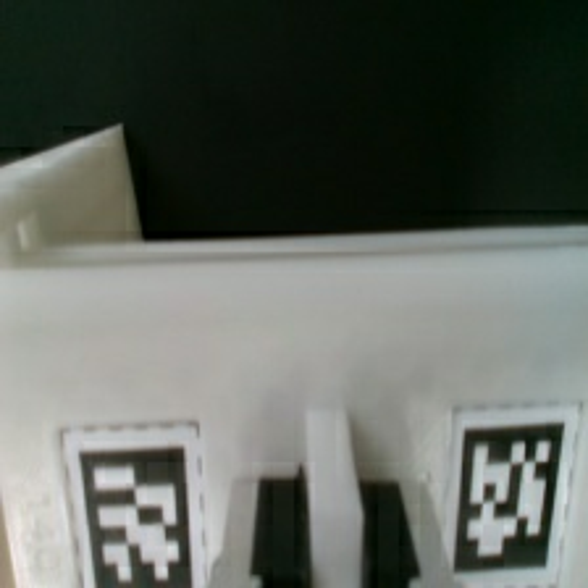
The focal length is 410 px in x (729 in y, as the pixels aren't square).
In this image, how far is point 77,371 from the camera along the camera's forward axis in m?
0.103

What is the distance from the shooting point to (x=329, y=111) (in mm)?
122

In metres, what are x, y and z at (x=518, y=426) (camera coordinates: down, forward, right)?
(0.020, 0.109, 0.058)

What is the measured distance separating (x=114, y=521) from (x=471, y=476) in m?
0.095

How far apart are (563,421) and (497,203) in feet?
0.130

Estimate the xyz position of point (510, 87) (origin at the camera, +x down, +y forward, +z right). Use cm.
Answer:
(-3.3, 12.1, 6.2)

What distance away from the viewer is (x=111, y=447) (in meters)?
0.107

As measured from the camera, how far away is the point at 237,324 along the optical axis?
10.2cm

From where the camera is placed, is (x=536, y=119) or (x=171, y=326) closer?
(x=171, y=326)

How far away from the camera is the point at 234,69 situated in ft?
0.395

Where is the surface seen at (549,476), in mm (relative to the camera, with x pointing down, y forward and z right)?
(28, 112, 68)

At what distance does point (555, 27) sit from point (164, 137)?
114 millimetres

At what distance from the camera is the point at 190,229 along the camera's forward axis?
12.9 cm

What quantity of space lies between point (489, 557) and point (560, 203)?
0.209 feet

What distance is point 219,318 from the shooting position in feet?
0.335

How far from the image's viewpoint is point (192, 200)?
0.418 feet

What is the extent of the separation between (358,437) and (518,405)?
0.042 m

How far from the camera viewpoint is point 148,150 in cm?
12.5
